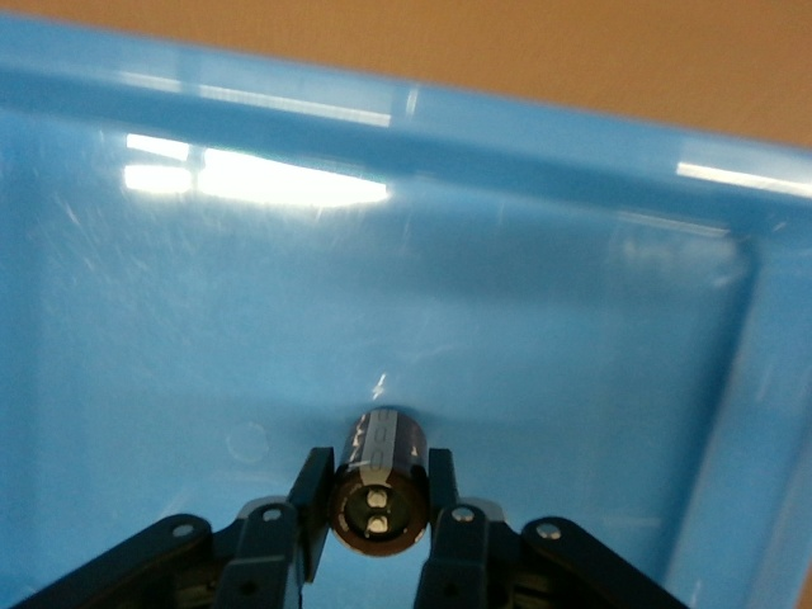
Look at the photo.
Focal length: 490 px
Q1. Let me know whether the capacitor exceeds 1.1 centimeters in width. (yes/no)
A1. Yes.

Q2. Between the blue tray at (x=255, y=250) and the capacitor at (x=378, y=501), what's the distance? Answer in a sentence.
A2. The straight-line distance between the blue tray at (x=255, y=250) and the capacitor at (x=378, y=501) is 9.6 centimeters.

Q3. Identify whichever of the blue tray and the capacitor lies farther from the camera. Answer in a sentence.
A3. Between the blue tray and the capacitor, the greater distance from the camera belongs to the blue tray.

